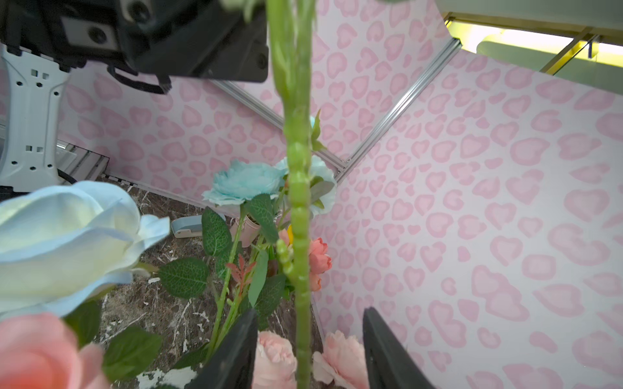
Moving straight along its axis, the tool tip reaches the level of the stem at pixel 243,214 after 101 millimeters.
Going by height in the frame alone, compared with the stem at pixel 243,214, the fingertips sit lower.
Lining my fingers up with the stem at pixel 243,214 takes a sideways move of 59 millimeters left.
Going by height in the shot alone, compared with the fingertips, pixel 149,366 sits lower.
